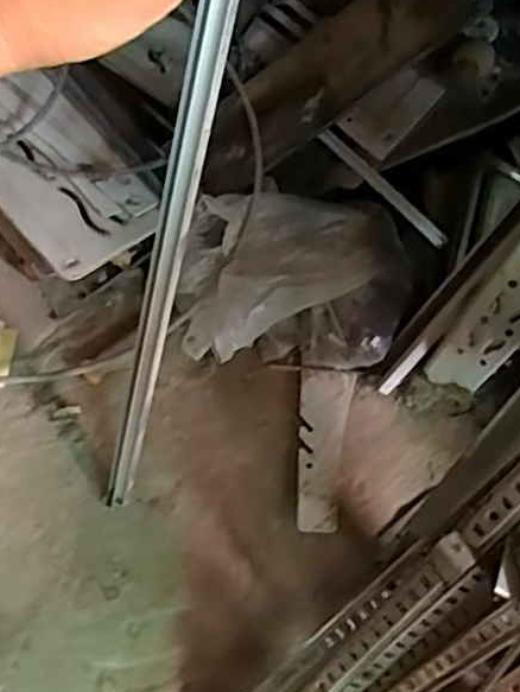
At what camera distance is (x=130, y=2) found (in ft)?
0.681

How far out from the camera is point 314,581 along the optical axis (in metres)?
0.644

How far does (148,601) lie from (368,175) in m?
0.456

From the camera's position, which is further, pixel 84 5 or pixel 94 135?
pixel 94 135

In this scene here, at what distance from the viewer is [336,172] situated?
740mm

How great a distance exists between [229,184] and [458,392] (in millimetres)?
295

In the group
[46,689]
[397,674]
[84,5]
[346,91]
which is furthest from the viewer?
[346,91]

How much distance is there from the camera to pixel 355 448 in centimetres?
69.0

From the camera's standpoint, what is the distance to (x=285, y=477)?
26.67 inches

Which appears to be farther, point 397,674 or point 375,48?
point 375,48

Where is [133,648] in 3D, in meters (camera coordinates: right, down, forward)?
(-0.106, 0.254, 0.610)

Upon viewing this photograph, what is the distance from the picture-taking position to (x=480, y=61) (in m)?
0.662

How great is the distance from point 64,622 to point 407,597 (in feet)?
1.006

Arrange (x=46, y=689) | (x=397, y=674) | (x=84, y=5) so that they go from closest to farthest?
(x=84, y=5) → (x=397, y=674) → (x=46, y=689)

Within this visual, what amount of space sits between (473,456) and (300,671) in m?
0.199

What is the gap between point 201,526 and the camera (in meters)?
0.656

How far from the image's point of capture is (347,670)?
1.605ft

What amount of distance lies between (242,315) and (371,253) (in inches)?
5.17

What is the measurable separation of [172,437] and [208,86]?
0.381 m

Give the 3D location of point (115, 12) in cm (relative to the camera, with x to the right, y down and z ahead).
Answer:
(-4.2, -9.7, 20.9)

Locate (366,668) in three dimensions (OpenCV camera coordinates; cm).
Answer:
(7.2, 21.9, 49.4)

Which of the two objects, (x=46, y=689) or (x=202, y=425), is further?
(x=202, y=425)

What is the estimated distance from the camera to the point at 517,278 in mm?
513
